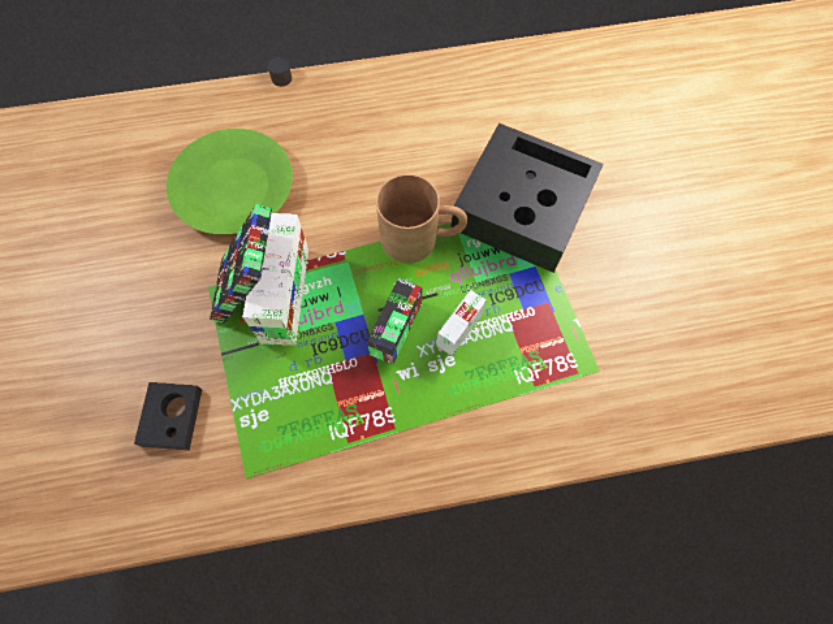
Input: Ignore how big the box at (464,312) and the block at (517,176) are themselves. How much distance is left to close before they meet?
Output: 8.7 cm
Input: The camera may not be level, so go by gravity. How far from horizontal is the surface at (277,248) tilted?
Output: 0 deg
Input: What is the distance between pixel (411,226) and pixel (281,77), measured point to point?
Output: 29.6 cm
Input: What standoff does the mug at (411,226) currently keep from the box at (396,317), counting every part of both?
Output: 4.2 cm
